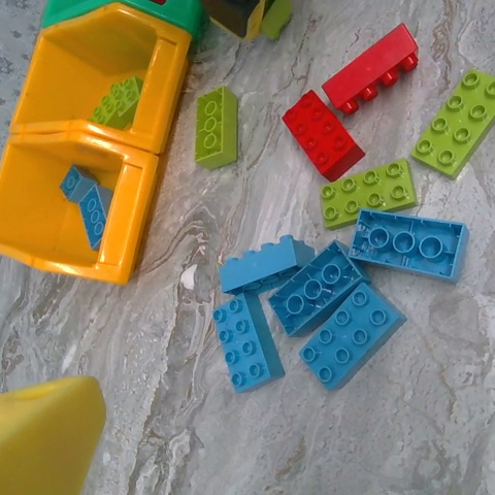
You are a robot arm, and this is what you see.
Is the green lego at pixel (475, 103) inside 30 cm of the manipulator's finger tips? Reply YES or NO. YES.
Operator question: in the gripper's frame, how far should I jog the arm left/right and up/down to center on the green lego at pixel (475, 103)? Right 10.4 cm, up 4.6 cm.
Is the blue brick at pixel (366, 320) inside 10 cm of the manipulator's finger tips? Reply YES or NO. NO.
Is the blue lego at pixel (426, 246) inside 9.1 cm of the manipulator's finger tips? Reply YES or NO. NO.
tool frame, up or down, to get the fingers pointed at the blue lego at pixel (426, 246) Down.
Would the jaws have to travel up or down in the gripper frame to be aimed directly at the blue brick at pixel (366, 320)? Down.
